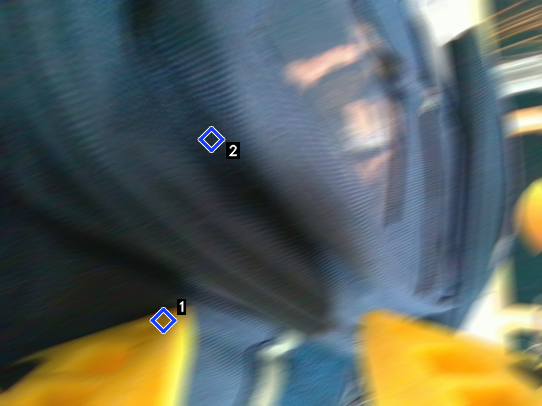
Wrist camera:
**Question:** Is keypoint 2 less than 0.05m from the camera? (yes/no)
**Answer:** No.

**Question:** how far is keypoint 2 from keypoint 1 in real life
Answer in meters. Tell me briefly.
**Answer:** approx 0.045m

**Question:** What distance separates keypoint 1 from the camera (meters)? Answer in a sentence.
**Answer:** The depth is 0.081m.

